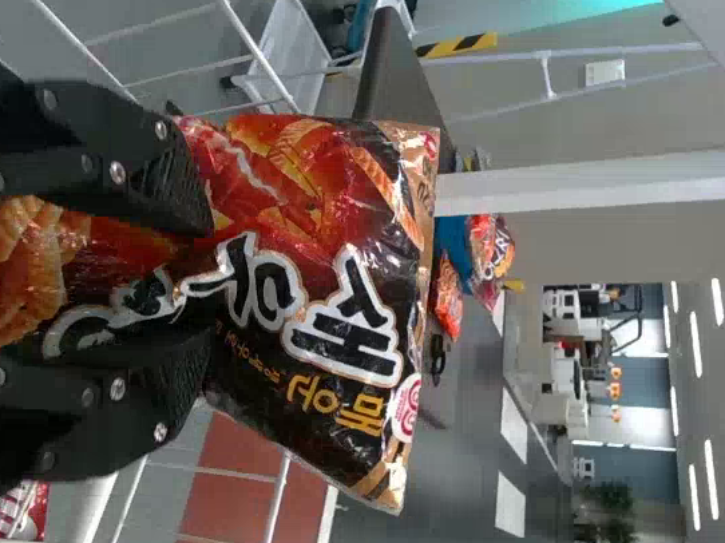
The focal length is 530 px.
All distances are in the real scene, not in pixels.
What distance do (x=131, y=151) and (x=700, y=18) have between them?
0.546 feet

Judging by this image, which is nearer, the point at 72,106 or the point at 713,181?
the point at 72,106

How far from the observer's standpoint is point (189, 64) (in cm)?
164.2

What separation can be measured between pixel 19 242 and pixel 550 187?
7.90 inches

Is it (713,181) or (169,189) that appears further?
(713,181)

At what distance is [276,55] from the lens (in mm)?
1929

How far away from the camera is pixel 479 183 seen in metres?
0.24

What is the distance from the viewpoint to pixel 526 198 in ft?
0.77

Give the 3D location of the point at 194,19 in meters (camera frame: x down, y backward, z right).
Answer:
(-0.788, -1.672, -0.521)

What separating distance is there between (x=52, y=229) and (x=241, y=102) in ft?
5.91

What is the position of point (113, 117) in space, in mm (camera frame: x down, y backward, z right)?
(-38, -134, -62)

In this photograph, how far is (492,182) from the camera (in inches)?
9.49

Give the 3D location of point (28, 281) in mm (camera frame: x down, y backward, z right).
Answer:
(3, -173, -106)

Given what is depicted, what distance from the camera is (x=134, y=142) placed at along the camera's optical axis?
14.0 centimetres

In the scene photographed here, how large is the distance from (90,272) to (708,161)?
23.2cm

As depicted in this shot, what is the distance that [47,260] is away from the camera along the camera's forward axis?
0.567 ft

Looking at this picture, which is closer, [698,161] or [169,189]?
[169,189]

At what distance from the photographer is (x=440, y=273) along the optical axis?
1273 mm

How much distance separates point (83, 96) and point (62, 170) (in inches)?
0.79

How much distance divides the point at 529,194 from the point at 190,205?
0.14 metres

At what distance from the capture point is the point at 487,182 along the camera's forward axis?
242 mm
